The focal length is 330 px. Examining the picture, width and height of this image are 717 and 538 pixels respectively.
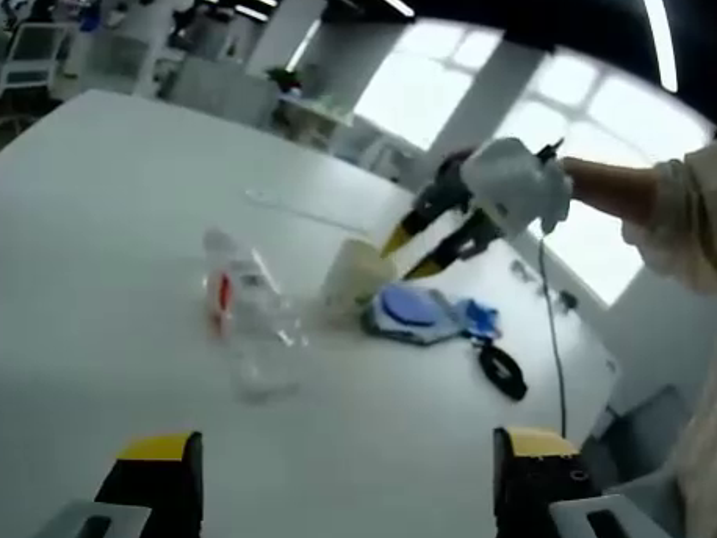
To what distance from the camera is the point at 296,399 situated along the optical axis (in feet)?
0.844

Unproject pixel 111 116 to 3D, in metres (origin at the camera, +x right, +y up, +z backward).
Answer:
(-0.535, 0.354, -0.530)

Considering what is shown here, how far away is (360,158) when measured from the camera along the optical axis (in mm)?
3152

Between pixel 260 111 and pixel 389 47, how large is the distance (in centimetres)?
374.7

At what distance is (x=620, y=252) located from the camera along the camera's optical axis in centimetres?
183.9

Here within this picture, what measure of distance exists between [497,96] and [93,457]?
351.8 centimetres

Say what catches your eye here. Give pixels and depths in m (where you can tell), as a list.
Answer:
- cable (500, 368)
- packet (421, 315): 0.483 m
- bottle (249, 310): 0.256 m
- cup (356, 276): 0.344 m

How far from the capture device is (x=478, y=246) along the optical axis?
324mm

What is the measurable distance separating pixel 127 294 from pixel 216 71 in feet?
4.043

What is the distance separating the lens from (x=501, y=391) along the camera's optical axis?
45.0cm

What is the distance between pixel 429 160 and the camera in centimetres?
327.9

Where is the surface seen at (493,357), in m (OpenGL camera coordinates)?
(0.234, -0.147, -0.524)

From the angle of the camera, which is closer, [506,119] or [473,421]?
[473,421]

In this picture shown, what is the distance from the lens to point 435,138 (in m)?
3.250

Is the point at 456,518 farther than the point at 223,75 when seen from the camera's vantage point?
No

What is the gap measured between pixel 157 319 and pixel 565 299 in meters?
1.787

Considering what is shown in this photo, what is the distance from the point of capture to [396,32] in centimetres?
386.0

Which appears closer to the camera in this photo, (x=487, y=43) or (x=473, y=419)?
(x=473, y=419)
